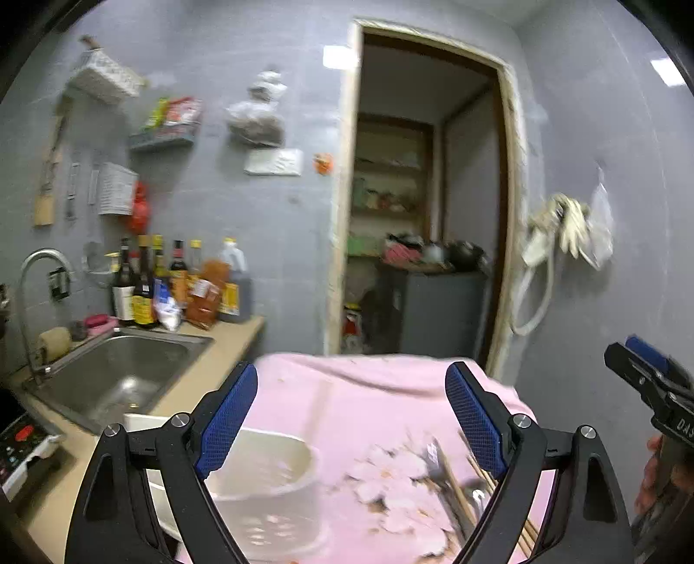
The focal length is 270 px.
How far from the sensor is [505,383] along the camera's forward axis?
3.290 ft

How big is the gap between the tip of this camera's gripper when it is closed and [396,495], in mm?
227

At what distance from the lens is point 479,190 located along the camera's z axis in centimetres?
140.3

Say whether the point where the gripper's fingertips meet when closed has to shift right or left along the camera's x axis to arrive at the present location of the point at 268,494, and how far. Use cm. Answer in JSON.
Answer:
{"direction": "left", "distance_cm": 4.8}

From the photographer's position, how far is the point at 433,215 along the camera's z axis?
79.27 inches

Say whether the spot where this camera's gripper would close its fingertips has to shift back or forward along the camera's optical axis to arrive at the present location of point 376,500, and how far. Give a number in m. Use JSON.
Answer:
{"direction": "forward", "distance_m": 0.097}

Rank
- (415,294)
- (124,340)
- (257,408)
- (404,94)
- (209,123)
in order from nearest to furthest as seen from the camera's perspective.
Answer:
(257,408)
(124,340)
(209,123)
(415,294)
(404,94)

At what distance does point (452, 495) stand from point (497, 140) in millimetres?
1294

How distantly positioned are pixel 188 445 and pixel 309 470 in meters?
0.111

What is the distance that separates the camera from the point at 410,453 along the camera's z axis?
0.307 meters

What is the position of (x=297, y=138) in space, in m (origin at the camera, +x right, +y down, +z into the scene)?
(-0.163, -0.497, 0.745)

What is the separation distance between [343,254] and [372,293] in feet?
3.181

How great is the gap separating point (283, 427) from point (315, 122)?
851 millimetres

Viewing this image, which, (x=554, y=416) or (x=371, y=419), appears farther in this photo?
(x=554, y=416)

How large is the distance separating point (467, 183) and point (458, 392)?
5.864 feet

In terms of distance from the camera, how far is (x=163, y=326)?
630 millimetres

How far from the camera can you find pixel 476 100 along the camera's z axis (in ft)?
4.125

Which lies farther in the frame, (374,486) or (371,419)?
(371,419)

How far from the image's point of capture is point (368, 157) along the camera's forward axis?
2020 mm

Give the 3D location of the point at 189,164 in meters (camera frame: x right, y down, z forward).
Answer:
(-0.543, -0.438, 0.714)

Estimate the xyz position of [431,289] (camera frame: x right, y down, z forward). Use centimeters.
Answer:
(41.3, -1.7, 127.6)

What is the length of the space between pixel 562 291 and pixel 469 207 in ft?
3.115

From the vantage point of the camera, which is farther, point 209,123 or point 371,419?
point 209,123

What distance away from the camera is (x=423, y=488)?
9.59 inches

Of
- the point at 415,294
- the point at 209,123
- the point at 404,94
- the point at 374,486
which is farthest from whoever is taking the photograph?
the point at 404,94

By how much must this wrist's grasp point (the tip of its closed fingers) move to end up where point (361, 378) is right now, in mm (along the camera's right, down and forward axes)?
(24, 121, 338)

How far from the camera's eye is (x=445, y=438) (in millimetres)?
334
